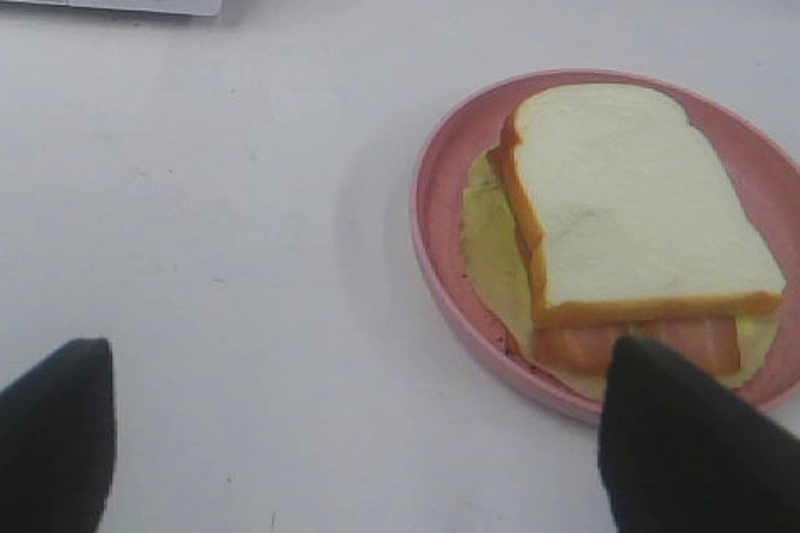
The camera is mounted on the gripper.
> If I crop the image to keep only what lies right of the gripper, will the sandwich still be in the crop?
yes
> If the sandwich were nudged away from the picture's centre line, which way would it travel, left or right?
right
